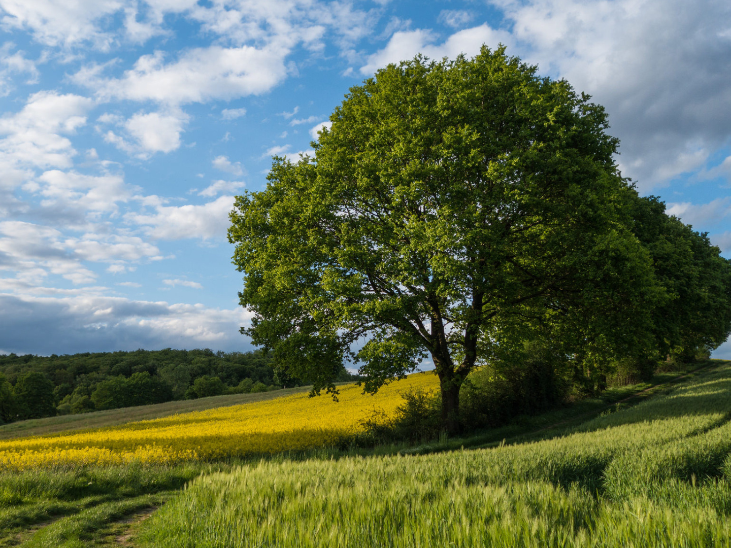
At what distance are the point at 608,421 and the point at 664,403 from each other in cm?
597

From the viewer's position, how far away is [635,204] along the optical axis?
3104 cm

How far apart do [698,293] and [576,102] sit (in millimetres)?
17864

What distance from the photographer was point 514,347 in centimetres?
1772

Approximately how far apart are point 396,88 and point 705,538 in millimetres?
19313

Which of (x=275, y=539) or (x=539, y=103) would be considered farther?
(x=539, y=103)

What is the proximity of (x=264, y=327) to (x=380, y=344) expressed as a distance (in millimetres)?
5310

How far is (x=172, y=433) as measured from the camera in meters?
24.6

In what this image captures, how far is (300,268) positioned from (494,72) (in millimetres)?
11957

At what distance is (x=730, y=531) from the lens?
370 cm

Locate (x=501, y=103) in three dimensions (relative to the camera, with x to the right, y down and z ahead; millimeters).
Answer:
(5700, -7177, 18352)

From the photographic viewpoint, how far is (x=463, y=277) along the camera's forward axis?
1622cm

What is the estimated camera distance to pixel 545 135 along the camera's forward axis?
17.7m

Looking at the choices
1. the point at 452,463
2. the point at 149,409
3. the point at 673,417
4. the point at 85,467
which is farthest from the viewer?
the point at 149,409

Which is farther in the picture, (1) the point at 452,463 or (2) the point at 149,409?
(2) the point at 149,409

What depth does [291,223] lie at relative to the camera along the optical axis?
19.1 meters

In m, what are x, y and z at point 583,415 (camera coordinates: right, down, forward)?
(12.43, 8.07, 25.13)

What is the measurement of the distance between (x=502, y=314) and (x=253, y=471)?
1355 centimetres

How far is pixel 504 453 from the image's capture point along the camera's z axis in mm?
10016

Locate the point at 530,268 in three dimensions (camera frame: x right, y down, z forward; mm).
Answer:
(7272, -265, 19399)

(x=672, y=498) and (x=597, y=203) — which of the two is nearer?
(x=672, y=498)

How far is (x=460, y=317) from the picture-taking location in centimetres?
1788

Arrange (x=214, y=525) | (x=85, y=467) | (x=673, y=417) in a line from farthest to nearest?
(x=673, y=417), (x=85, y=467), (x=214, y=525)
